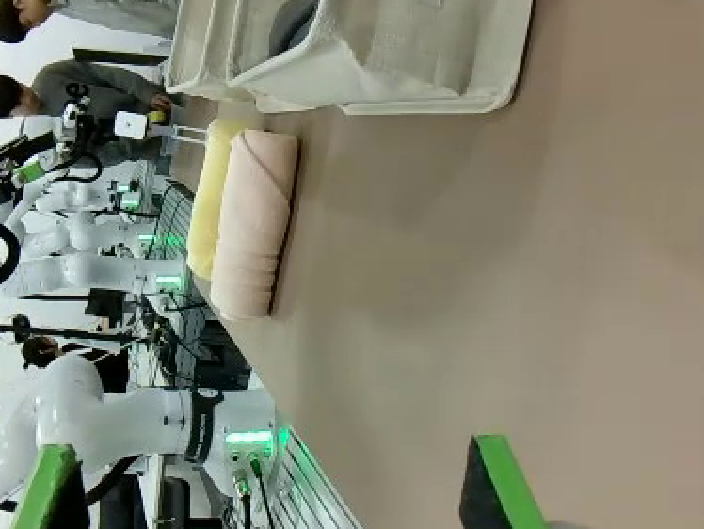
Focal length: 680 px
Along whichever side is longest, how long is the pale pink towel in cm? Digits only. 21.1
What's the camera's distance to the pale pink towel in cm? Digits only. 73.4
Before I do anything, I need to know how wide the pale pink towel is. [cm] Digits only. 7.3
